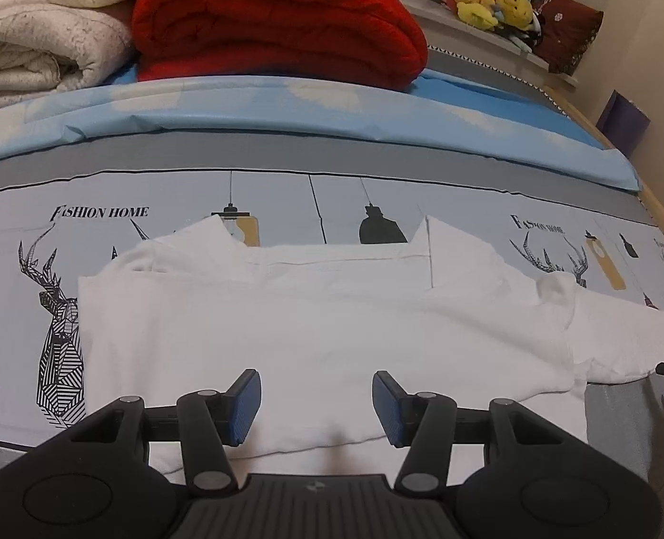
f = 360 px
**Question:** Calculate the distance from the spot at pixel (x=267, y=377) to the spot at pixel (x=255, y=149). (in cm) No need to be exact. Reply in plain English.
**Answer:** The segment joining the spot at pixel (x=267, y=377) and the spot at pixel (x=255, y=149) has a length of 32 cm.

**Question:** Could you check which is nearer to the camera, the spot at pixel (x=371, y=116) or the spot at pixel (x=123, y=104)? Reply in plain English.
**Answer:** Of the two, the spot at pixel (x=371, y=116) and the spot at pixel (x=123, y=104), the one nearest the camera is the spot at pixel (x=123, y=104).

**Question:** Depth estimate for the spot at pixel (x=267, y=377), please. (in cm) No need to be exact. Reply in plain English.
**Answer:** Relative to the camera, the spot at pixel (x=267, y=377) sits at a depth of 27 cm.

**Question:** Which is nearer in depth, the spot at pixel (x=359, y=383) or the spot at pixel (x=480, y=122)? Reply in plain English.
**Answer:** Comparing how far the spot at pixel (x=359, y=383) and the spot at pixel (x=480, y=122) are from the camera, the nearer is the spot at pixel (x=359, y=383).

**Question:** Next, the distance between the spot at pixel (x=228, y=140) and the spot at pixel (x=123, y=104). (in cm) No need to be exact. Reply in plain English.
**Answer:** A string stretched from the spot at pixel (x=228, y=140) to the spot at pixel (x=123, y=104) would measure 19 cm.

